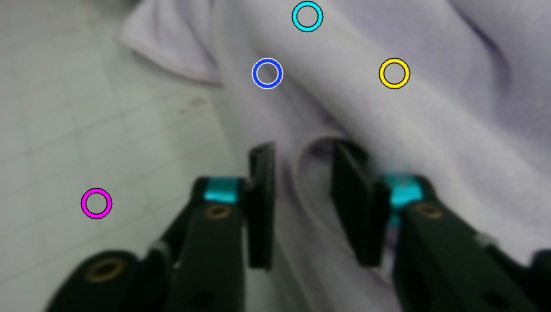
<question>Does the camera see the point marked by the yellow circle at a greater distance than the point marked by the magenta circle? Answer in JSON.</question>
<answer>{"value": false}</answer>
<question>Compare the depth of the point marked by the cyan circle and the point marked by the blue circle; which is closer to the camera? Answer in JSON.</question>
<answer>{"value": "point marked by the cyan circle"}</answer>
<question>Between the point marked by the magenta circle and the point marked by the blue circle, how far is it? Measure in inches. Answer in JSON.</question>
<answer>{"value_in": 3.9}</answer>
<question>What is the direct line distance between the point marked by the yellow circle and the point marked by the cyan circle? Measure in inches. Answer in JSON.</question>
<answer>{"value_in": 1.5}</answer>
